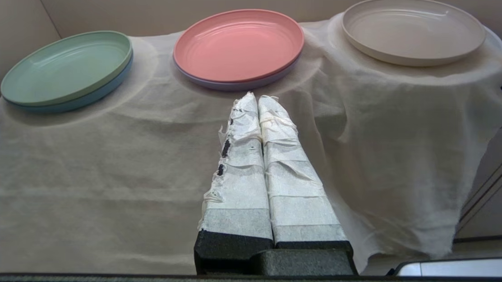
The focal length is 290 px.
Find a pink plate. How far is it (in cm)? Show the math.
Location: (243, 43)
Edges: (175, 45), (302, 45)
Apparent span = 302 - 175 = 127 px
Actual span ≈ 19.6 cm
Distance from the camera = focal length · actual span / apparent span = 290 · 19.6 / 127 = 44.8 cm
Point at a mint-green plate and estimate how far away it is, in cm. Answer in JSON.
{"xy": [79, 62], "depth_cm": 49.1}
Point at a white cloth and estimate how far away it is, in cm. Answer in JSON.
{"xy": [94, 173], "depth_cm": 37.2}
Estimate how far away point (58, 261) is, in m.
0.33
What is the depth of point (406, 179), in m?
0.42
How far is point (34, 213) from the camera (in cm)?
35.8
